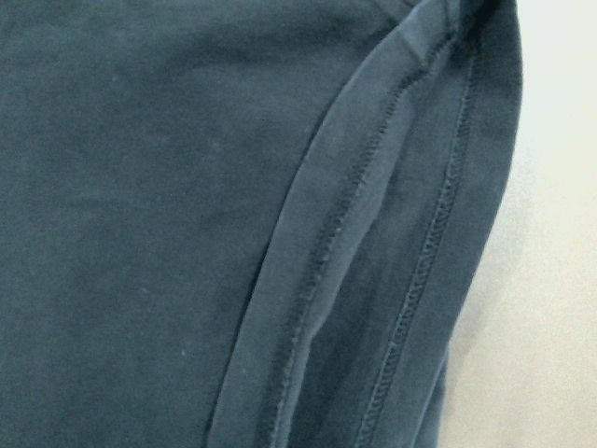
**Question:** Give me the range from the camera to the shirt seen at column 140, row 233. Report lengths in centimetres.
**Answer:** ~15.0 centimetres

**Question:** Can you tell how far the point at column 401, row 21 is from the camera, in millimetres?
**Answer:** ~168 millimetres

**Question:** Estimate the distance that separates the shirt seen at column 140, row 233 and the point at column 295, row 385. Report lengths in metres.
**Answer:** ~0.075 metres

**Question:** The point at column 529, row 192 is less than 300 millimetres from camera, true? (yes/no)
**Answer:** Yes

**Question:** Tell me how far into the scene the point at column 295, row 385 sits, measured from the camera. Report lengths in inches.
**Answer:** ~5.8 inches

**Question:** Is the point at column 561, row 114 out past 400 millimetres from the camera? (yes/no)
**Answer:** No

